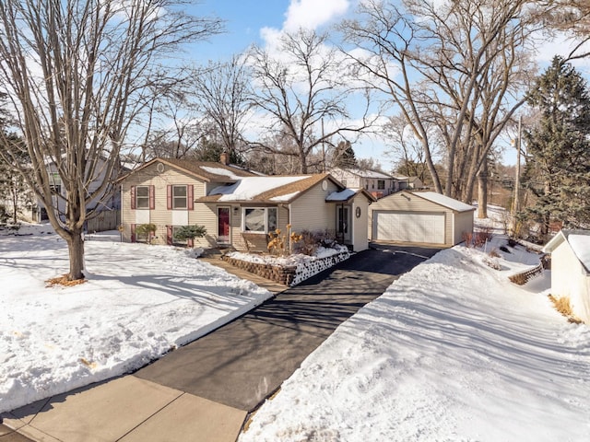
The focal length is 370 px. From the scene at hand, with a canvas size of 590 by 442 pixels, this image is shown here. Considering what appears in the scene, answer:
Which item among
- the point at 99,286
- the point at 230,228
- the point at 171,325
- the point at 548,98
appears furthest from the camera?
the point at 548,98

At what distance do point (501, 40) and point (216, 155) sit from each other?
21865 mm

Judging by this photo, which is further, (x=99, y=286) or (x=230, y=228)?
(x=230, y=228)

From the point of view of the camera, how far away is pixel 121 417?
15.6ft

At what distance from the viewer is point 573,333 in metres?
9.12

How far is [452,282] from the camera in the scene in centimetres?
1305

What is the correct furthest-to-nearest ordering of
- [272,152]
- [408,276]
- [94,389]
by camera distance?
[272,152] > [408,276] > [94,389]

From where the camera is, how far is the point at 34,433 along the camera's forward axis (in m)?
4.47

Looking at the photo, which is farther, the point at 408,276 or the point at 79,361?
the point at 408,276

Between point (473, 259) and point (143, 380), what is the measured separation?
15458mm

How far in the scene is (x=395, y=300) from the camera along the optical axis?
1007 cm

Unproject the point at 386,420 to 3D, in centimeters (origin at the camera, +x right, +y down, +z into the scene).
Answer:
(115, 251, 466)

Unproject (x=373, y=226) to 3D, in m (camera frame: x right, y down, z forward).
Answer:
(4.68, 0.30, 22.02)

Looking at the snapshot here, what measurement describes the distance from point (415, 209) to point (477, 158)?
11.8 metres

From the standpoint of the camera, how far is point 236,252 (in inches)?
587

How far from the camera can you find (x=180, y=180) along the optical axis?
1752cm

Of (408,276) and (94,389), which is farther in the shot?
(408,276)

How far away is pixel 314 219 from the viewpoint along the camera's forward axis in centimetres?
1645

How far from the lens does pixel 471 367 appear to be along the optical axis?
6.36 m

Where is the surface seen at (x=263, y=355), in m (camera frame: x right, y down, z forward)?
(-0.57, 2.41, 6.60)

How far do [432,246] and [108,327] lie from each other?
55.0ft

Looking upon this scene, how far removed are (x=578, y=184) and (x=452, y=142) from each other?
8109 millimetres

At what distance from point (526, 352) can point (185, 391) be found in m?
6.68
